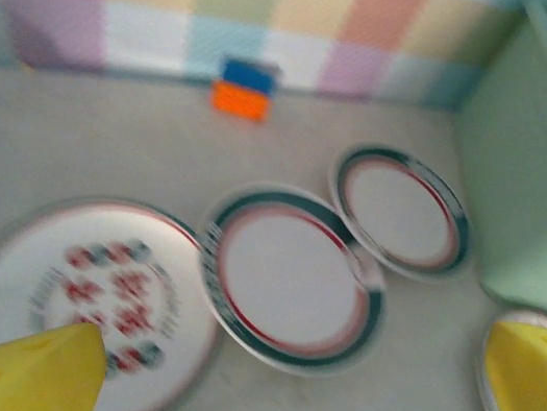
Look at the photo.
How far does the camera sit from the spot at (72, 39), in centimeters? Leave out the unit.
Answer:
43.4
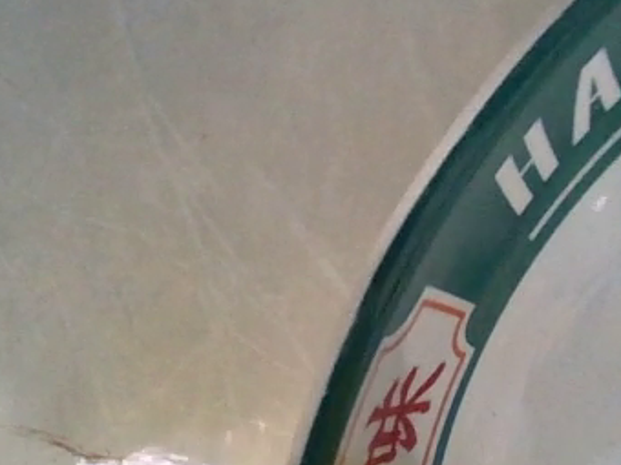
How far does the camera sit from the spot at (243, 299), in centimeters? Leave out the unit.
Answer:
10.5
